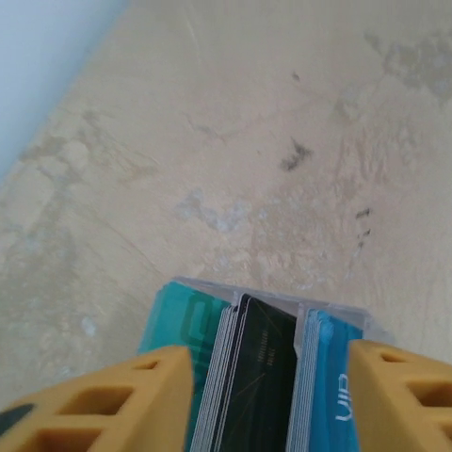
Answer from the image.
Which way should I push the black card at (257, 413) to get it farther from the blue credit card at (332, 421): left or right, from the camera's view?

Left

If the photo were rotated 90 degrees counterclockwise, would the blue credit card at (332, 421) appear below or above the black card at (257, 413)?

Above

